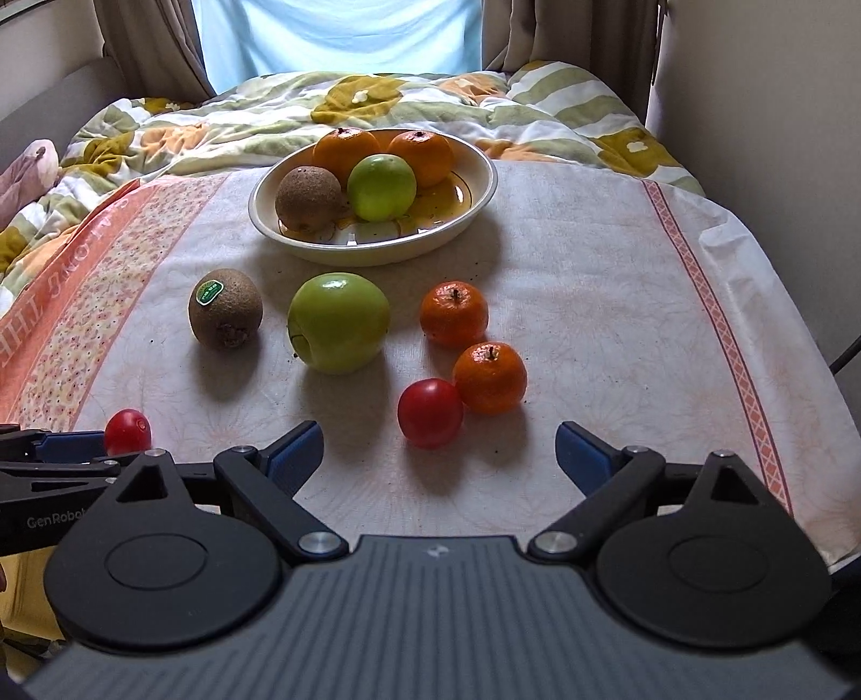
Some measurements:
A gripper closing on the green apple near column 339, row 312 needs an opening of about fifty-three millimetres.
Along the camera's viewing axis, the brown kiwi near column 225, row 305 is two hundred eleven millimetres out.
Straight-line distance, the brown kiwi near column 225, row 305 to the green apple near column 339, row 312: seventy-seven millimetres.
